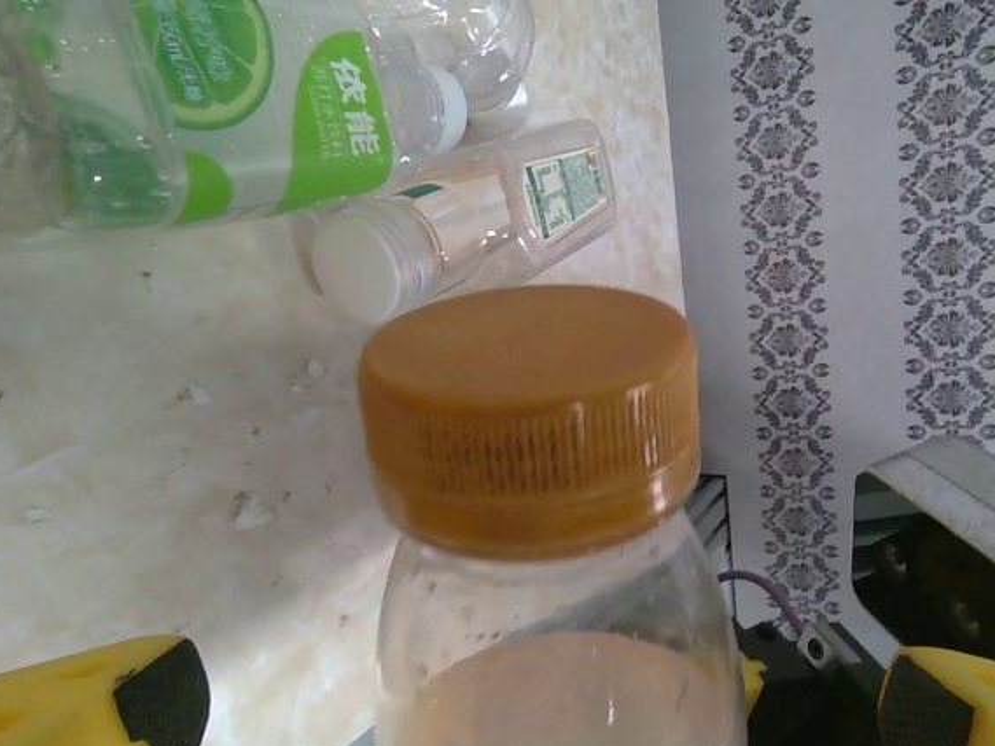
**Question:** With respect to the TCP, which is closer, the green-labelled bottle at (236,86) or the small white-capped bottle at (448,221)?
**Answer:** The green-labelled bottle

